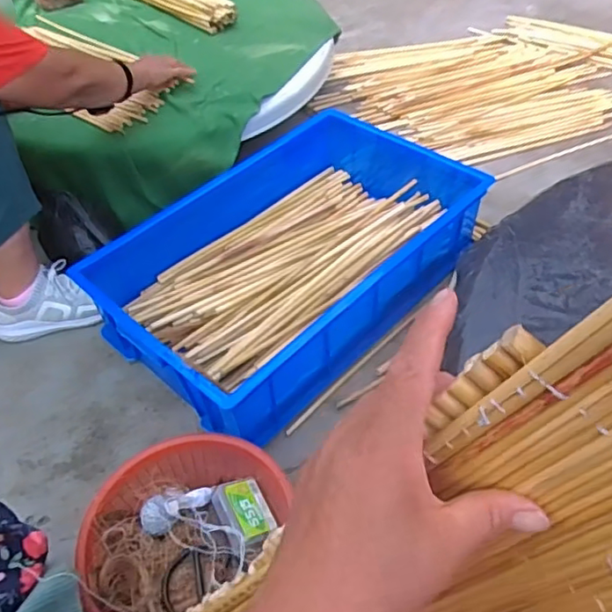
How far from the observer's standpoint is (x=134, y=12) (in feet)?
5.21

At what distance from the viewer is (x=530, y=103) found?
1559mm

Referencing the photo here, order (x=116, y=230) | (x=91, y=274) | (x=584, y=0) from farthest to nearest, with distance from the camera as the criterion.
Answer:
(x=584, y=0), (x=116, y=230), (x=91, y=274)

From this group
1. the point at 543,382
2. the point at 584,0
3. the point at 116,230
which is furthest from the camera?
the point at 584,0

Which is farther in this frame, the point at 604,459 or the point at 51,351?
the point at 51,351

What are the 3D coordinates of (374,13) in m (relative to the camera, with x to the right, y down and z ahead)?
(0.245, -1.052, 2.122)

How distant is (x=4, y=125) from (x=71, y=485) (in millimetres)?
562

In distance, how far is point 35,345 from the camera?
110.5cm

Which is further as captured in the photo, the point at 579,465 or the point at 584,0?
the point at 584,0

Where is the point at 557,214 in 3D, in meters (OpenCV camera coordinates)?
(0.379, -0.137, 0.888)

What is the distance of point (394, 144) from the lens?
4.061 ft

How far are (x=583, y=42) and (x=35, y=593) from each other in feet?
6.47

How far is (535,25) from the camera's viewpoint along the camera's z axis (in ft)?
6.17

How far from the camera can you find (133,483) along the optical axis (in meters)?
0.81

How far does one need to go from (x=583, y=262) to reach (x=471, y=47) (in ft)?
4.02

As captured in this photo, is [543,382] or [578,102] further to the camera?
[578,102]

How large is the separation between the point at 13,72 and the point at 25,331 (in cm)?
45.4

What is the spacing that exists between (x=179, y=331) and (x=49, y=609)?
0.53 metres

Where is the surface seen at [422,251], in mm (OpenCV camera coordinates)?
(208, -98, 1052)

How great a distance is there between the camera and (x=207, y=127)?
1.22 m

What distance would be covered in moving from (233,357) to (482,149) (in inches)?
35.12

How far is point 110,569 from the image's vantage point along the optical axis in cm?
71.2

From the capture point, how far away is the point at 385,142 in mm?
1256
